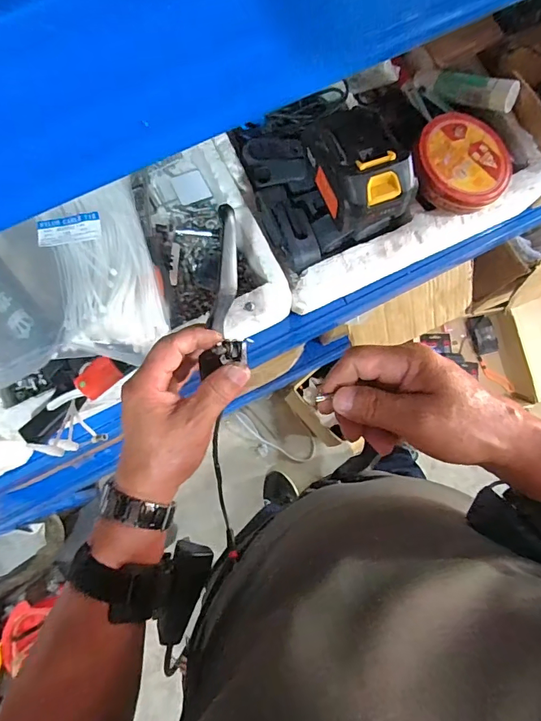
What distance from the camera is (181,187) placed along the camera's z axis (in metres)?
0.51

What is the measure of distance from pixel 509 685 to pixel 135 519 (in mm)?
239

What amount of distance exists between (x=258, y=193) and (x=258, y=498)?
3.353 feet

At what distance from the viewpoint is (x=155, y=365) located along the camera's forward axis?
1.062ft

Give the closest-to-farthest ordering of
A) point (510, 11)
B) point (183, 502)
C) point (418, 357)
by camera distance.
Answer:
point (418, 357)
point (510, 11)
point (183, 502)

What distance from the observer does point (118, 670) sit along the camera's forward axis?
29.6 centimetres

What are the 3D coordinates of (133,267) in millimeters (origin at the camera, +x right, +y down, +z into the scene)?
(-135, -92, 428)

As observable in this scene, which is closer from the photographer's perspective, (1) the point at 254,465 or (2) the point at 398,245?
(2) the point at 398,245

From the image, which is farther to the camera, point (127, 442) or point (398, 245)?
point (398, 245)

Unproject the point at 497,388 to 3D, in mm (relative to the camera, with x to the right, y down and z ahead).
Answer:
(695, 85, 1314)

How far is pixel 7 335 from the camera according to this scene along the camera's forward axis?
0.41 metres

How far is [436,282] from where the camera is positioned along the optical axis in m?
0.64

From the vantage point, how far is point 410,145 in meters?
0.43

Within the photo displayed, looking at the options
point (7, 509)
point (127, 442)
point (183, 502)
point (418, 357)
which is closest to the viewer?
point (418, 357)

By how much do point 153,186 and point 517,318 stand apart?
125.5cm

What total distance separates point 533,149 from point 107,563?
55.4 cm

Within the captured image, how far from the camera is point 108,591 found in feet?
0.97

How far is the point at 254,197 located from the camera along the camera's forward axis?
457mm

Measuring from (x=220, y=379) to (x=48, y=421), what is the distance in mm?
178

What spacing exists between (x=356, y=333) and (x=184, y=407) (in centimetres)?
38.5

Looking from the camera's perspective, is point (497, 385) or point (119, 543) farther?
point (497, 385)

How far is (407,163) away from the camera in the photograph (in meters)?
0.38

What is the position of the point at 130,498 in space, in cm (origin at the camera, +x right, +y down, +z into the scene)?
(-10.1, 10.0, 31.5)
